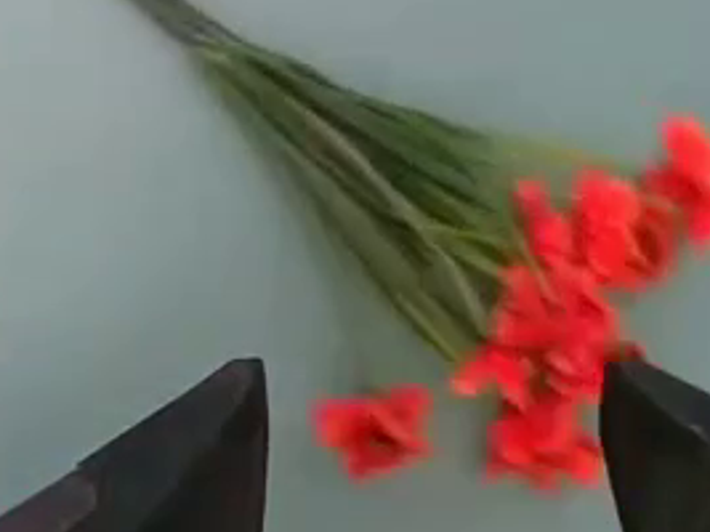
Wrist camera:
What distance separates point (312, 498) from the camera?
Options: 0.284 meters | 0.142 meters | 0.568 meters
0.284 meters
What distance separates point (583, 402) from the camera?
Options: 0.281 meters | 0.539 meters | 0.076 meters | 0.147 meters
0.281 meters
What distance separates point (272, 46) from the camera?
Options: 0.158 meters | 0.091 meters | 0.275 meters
0.275 meters
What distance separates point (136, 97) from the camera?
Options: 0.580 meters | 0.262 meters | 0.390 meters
0.262 meters
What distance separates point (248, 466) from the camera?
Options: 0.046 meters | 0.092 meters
0.092 meters
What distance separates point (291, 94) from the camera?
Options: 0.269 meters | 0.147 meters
0.269 meters
